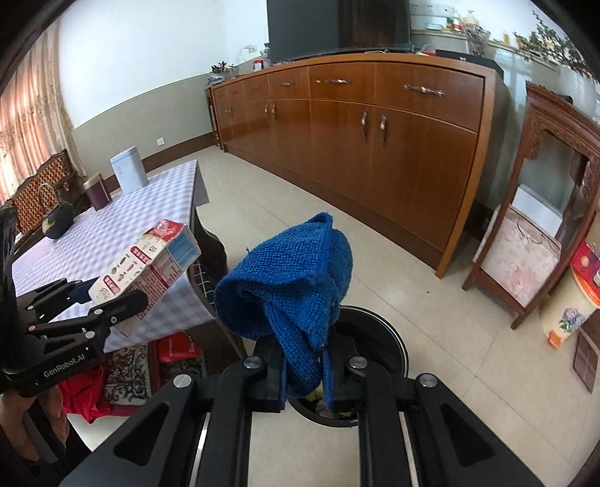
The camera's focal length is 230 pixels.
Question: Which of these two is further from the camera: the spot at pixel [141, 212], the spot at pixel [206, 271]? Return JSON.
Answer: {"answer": "spot at pixel [206, 271]"}

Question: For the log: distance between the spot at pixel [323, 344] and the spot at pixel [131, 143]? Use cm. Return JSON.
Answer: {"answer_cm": 295.4}

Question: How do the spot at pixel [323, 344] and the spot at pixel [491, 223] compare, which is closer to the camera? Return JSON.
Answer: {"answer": "spot at pixel [323, 344]"}

